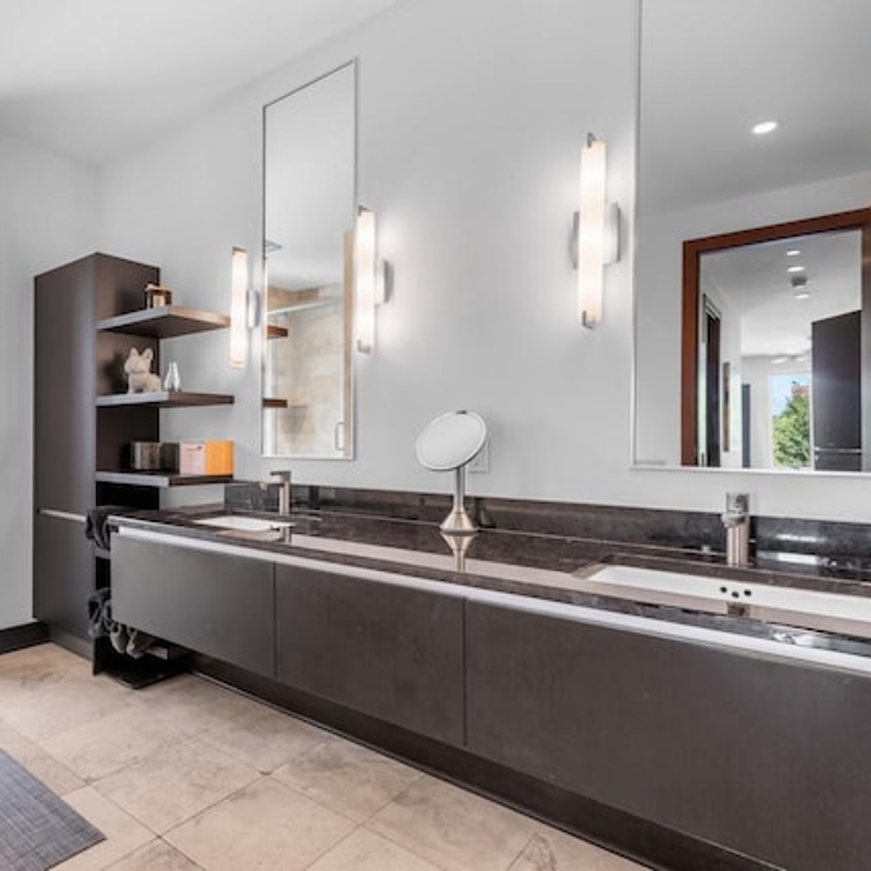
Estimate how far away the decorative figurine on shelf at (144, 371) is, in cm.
323.2
